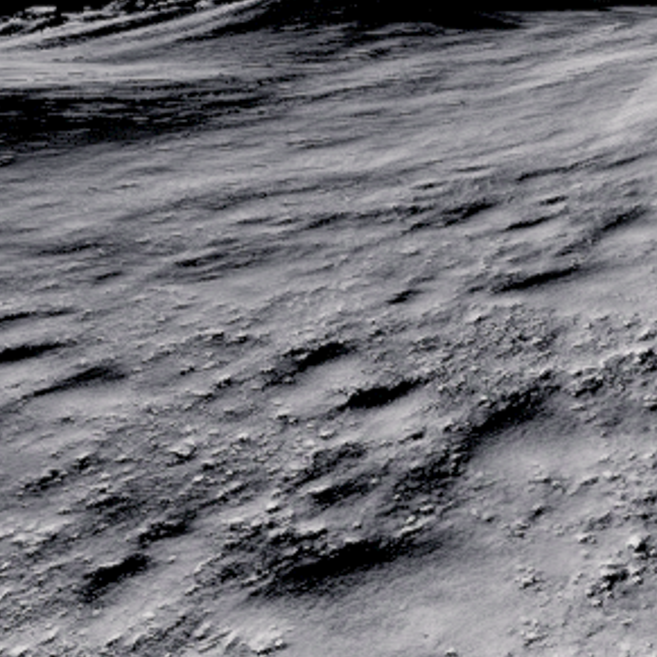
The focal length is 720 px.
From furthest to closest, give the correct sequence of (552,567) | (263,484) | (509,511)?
1. (263,484)
2. (509,511)
3. (552,567)

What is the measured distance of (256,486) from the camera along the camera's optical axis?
4.97 metres

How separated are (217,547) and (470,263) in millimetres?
4668

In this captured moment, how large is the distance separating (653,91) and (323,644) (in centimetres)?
1373

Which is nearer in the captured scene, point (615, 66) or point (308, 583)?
point (308, 583)

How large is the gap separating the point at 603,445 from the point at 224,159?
11.6 m

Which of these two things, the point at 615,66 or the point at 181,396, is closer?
the point at 181,396

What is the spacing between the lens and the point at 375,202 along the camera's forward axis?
10.9 m

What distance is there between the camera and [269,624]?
3.73 m

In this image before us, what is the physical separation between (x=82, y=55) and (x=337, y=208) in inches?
1013

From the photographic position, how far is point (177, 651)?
3.73 m

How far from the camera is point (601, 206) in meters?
8.72

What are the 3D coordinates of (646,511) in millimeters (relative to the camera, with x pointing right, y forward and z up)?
(1790, 3750, -1026)

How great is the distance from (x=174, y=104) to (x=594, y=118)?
11212 mm

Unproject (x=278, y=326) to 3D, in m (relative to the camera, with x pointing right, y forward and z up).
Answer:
(-0.44, 7.37, -0.01)

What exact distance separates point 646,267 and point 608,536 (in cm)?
380

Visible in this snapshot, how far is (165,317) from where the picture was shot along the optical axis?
815 centimetres

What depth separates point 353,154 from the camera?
45.3ft

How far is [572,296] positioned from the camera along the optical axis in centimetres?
650

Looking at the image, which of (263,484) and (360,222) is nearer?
(263,484)

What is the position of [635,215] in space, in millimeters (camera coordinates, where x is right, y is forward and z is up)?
(3591, 8106, 1310)

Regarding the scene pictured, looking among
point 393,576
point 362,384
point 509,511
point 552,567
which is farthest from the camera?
point 362,384

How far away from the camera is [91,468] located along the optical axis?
18.5ft
